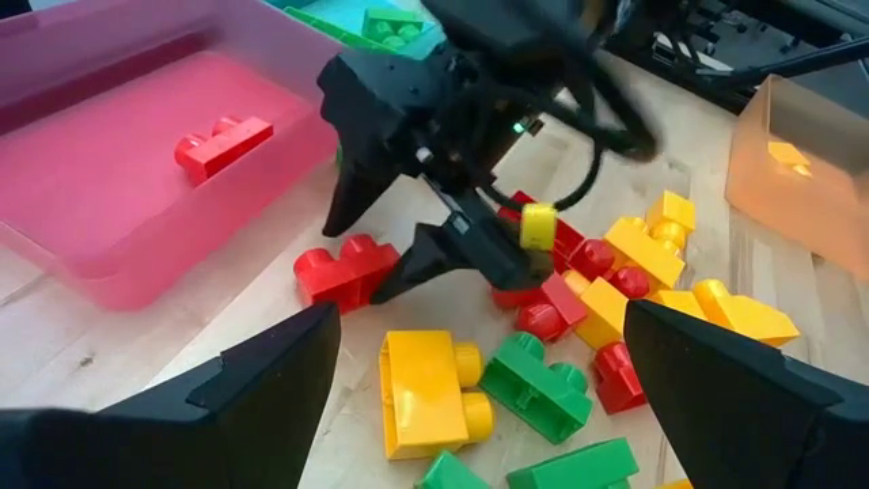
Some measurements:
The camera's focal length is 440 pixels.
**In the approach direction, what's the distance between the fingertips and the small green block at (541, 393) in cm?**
11.6

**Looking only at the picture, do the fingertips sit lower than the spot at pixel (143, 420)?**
no

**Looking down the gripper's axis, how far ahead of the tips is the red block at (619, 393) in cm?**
13.9

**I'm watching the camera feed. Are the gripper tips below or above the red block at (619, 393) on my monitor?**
above

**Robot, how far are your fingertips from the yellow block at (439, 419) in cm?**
14.4

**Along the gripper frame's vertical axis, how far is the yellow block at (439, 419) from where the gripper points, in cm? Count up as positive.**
-11.0

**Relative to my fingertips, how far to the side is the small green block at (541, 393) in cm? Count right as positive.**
5.0

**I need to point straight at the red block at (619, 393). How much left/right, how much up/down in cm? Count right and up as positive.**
[10.7, -13.0]

